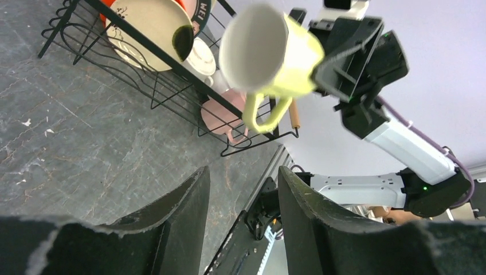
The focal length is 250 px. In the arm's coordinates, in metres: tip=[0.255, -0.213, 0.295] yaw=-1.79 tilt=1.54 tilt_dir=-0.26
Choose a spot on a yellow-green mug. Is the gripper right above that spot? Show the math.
Yellow-green mug: pixel (270, 51)
Spot straight below the gripper: (68, 245)
Offset right in the image: about 0.013 m
Offset up in the image: about 0.115 m
Image right, in the arm's axes = (cos(yaw), sin(yaw)) = (cos(-1.79), sin(-1.79)) = (-0.217, -0.976)
Image up, in the arm's axes = (-sin(yaw), cos(yaw)) = (0.976, -0.217)
Move = offset right * image right + offset up * image up = 0.013 * (-0.217, -0.976) + 0.115 * (0.976, -0.217) = (0.109, -0.038) m
Goal = tip + move = (0.255, -0.213) + (0.109, -0.038) = (0.364, -0.251) m
Length of the move = sqrt(0.109^2 + (-0.038)^2) = 0.115 m
Lined up (within 0.02 m)? 0.115 >= 0.02, so no
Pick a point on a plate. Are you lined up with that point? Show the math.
Plate: pixel (157, 17)
Spot straight below the gripper: (68, 245)
Offset right in the image: about -0.031 m (measured parallel to the ground, though from here the point appears right of the landing spot)
Offset up in the image: about 0.364 m
Image right, in the arm's axes = (cos(yaw), sin(yaw)) = (cos(-1.79), sin(-1.79)) = (-0.217, -0.976)
Image up, in the arm's axes = (-sin(yaw), cos(yaw)) = (0.976, -0.217)
Move = offset right * image right + offset up * image up = -0.031 * (-0.217, -0.976) + 0.364 * (0.976, -0.217) = (0.362, -0.049) m
Goal = tip + move = (0.255, -0.213) + (0.362, -0.049) = (0.617, -0.262) m
Length of the move = sqrt(0.362^2 + (-0.049)^2) = 0.365 m
Lined up (within 0.02 m)? 0.365 >= 0.02, so no
